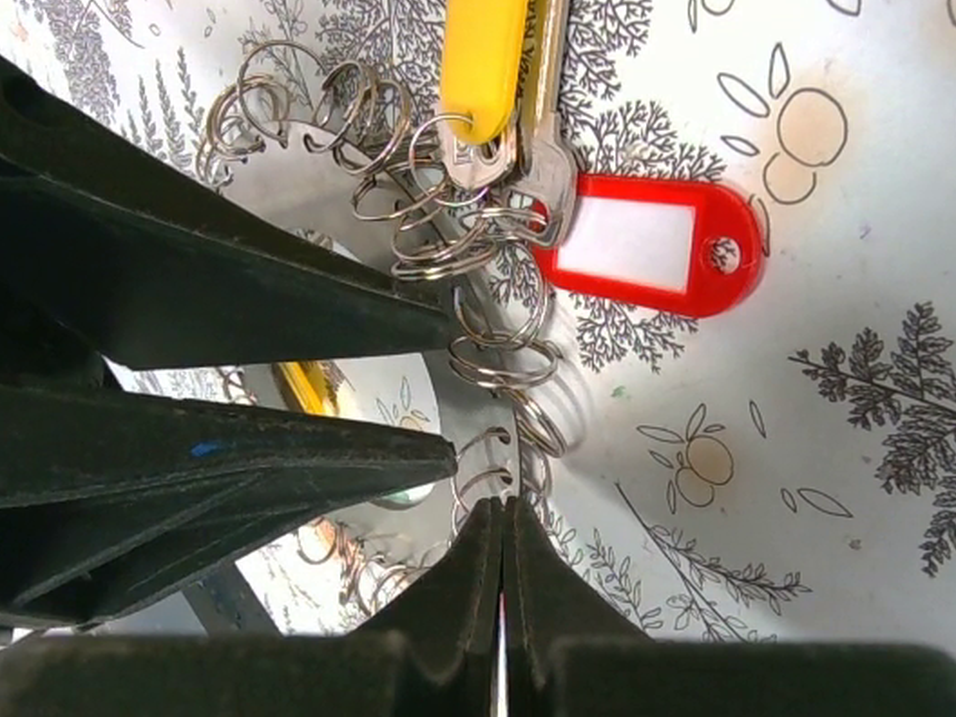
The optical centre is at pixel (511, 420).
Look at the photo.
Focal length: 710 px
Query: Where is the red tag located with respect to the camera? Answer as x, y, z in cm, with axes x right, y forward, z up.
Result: [2.4, 12.6, 3.2]
